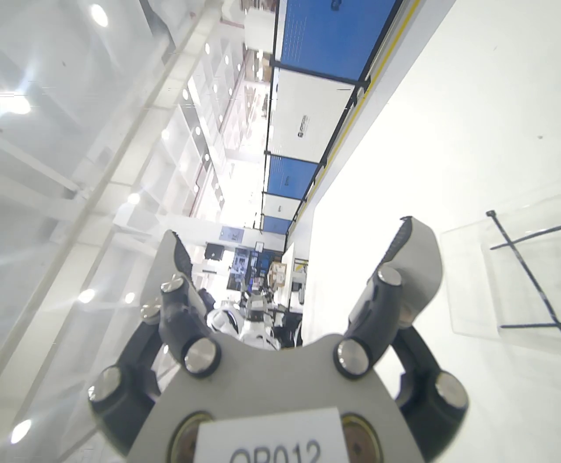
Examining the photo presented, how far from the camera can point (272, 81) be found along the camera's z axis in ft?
7.351

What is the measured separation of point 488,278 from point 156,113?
233.57 inches

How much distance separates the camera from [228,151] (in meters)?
5.972

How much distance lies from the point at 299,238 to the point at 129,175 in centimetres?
395.8

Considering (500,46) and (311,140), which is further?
(311,140)

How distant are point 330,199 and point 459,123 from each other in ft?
1.632

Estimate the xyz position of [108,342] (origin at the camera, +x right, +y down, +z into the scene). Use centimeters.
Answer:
(-391.2, 270.5, 428.1)

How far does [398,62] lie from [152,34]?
17.016 feet

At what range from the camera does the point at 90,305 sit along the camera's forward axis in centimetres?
380.6

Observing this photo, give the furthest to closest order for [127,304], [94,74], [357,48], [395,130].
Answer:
[127,304], [94,74], [357,48], [395,130]

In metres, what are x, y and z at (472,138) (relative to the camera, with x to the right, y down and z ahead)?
(0.219, -0.096, 0.232)

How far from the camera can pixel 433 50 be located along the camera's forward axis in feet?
1.026

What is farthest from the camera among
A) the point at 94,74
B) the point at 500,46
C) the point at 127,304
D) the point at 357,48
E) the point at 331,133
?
the point at 127,304

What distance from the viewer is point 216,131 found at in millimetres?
5834

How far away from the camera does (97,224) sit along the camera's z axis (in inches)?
152.80

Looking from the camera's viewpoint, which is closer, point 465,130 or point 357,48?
point 465,130

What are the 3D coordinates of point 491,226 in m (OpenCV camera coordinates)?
(0.203, 0.006, 0.195)

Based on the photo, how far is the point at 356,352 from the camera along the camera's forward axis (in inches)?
2.31

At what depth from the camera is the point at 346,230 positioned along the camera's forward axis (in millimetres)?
542

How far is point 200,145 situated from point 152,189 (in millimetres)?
1923

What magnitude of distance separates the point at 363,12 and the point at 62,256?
19.045ft

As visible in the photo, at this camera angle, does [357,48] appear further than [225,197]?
No

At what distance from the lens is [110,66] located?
11.872 feet
